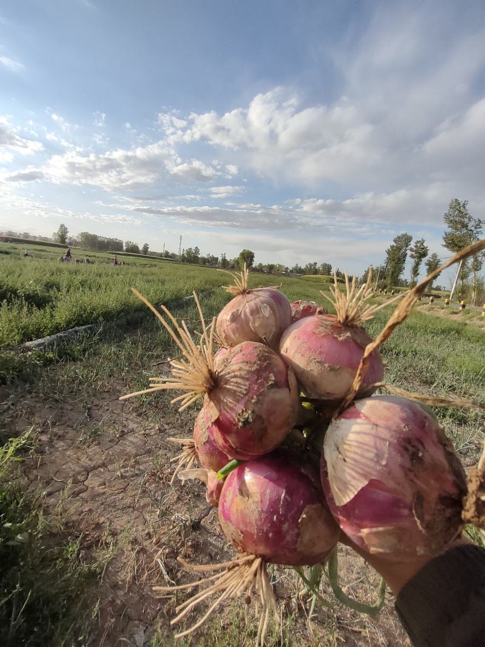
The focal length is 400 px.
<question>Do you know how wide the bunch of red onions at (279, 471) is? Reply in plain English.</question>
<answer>Approximately 199 mm.</answer>
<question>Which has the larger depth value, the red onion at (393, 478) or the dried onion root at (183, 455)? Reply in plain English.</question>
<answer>The dried onion root is farther.</answer>
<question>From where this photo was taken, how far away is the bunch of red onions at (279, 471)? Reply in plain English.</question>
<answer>The camera is 241 mm from the bunch of red onions at (279, 471).</answer>
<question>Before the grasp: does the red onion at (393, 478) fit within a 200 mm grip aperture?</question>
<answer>yes</answer>
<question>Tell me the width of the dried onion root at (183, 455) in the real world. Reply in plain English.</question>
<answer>I'd say 30 mm.</answer>
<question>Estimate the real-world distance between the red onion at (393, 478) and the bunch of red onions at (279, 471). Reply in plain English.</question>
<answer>The distance is about 65 mm.</answer>
